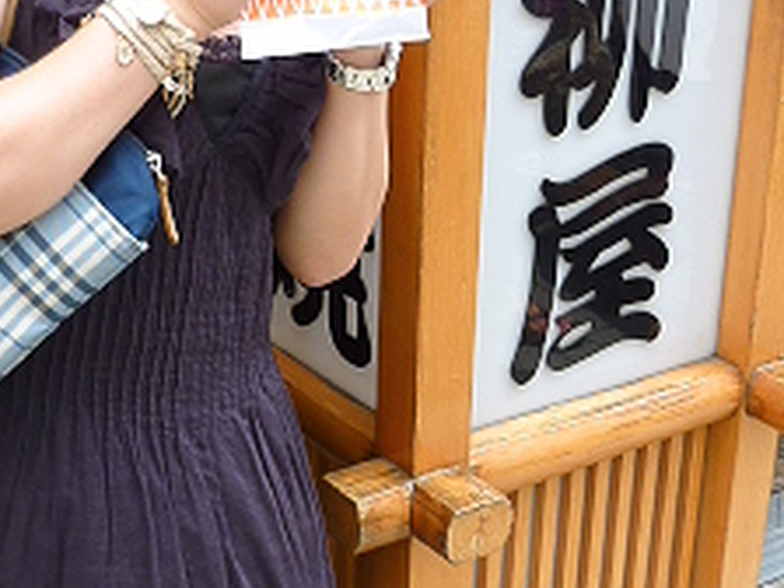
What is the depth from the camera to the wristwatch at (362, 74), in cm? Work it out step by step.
Opposite edges: (327, 76), (399, 64)
Physical span parallel to the image plane ≈ 4.6 cm
Span in the image = √((399 − 327)² + (76 − 64)²) = 73 px
Focal length ≈ 1620 px
Depth = focal length × physical span / span in the image = 1620 × 4.6 / 73 = 102.1 cm
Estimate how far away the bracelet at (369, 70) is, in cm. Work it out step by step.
Opposite edges: (326, 73), (400, 61)
Physical span parallel to the image plane ≈ 4.7 cm
Span in the image = √((400 − 326)² + (73 − 61)²) = 75 px
Depth = focal length × physical span / span in the image = 1620 × 4.7 / 75 = 101.5 cm
